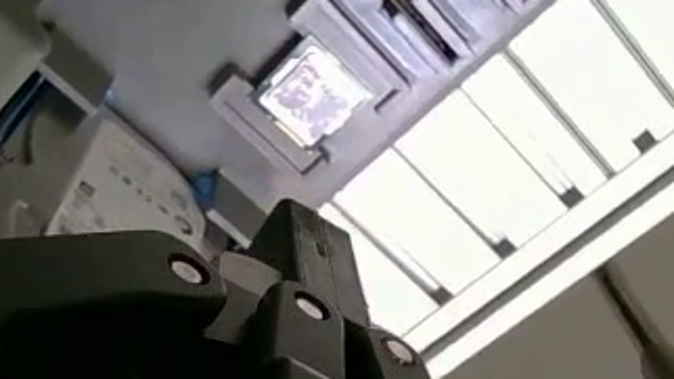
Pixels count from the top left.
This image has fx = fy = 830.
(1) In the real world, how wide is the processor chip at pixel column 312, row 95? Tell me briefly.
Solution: Just about 1.5 inches.
